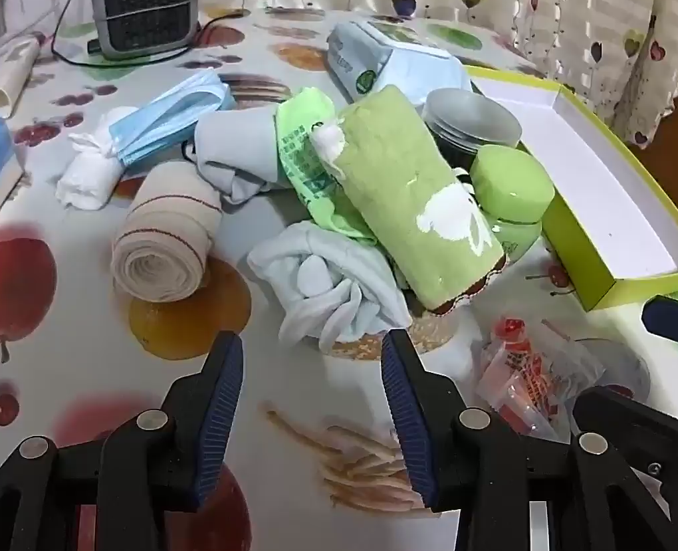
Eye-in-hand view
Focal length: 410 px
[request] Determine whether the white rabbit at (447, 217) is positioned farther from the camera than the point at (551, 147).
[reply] no
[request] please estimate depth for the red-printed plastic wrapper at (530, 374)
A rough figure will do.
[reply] roughly 175 millimetres
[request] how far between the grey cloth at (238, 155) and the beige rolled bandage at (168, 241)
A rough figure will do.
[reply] roughly 63 millimetres
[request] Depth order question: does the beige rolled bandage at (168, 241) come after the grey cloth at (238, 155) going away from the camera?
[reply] no
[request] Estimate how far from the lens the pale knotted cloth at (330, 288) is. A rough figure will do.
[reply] roughly 179 millimetres
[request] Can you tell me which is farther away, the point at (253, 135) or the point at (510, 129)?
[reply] the point at (510, 129)
